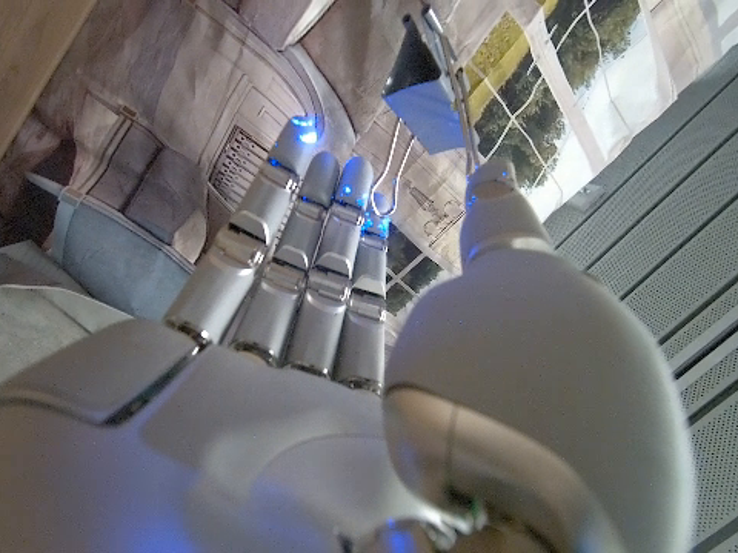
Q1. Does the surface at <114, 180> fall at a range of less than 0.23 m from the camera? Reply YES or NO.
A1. NO

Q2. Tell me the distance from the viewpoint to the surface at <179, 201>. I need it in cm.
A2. 58.0 cm

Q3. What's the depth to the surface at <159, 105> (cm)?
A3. 48.7 cm

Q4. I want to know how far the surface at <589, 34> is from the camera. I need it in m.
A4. 0.631 m

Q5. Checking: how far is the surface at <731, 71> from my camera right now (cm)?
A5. 161.5 cm

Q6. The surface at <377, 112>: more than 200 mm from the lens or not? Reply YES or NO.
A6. YES

